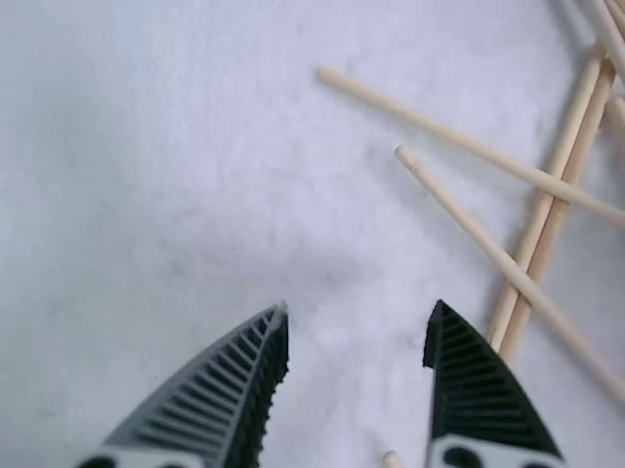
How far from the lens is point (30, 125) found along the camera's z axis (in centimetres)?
16.2

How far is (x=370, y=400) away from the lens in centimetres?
15.3

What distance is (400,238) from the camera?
0.501 feet

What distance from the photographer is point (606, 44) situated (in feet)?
0.48

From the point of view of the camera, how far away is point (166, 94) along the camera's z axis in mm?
159

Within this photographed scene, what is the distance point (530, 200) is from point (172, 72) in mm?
132

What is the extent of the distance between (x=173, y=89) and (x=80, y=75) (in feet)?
0.11

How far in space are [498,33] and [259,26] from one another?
0.08 meters

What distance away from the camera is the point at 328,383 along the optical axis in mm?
154

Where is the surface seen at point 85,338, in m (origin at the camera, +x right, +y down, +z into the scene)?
(-0.078, 0.040, 0.160)

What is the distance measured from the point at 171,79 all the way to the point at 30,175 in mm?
62

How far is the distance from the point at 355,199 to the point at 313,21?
0.06m

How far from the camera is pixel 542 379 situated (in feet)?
0.49

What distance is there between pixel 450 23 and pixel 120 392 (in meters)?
0.17

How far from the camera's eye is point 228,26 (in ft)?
0.52

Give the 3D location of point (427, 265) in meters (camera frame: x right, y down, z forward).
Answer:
(0.043, 0.013, 0.152)

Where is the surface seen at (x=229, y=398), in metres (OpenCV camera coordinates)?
(-0.015, 0.035, 0.092)

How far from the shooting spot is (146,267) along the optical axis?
0.521 feet
